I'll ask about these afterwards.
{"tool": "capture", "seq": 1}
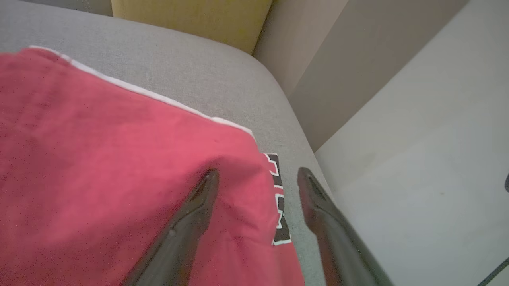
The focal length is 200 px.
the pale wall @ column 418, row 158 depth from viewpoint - 16.3in
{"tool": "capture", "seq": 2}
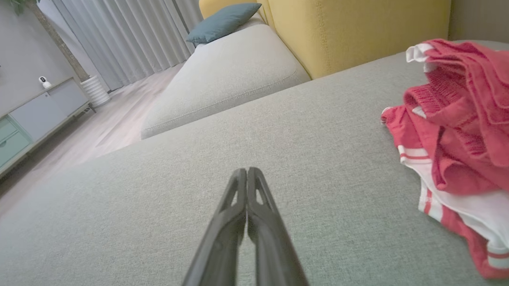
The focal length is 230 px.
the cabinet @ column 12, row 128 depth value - 74.8in
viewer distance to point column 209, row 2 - 103.9in
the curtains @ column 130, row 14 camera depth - 133.1in
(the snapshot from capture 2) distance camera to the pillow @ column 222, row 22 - 64.5in
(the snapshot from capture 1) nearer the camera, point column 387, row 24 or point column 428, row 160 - point column 387, row 24
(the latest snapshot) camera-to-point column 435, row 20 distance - 21.0in
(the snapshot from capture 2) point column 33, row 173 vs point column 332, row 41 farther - point column 33, row 173
